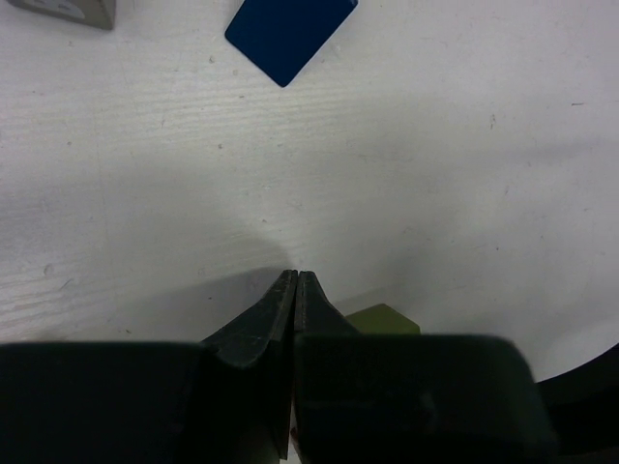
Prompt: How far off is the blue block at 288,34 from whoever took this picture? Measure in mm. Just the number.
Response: 134

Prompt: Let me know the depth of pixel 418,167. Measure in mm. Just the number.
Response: 180

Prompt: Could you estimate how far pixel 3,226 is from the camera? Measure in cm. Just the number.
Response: 12.3

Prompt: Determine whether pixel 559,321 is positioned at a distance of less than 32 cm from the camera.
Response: yes

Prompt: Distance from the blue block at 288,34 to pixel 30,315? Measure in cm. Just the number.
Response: 13.5

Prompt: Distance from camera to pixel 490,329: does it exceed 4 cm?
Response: yes

